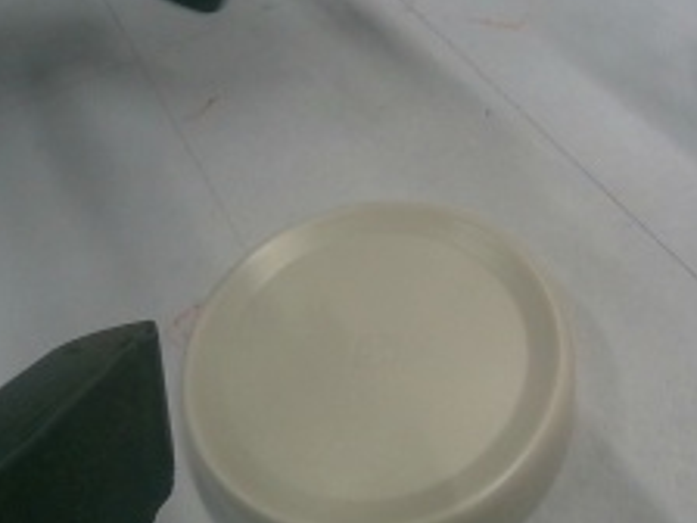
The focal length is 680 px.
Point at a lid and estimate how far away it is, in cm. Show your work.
Position in the image: (384, 384)
Edges: (182, 392), (574, 392)
Apparent size = 574 - 182 = 392 px
Physical size ~ 7.9 cm
Depth = focal length * physical size / apparent size = 680 * 7.9 / 392 = 13.7 cm
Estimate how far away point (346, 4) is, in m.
0.24
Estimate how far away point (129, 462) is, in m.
0.07
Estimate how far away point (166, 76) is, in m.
0.23
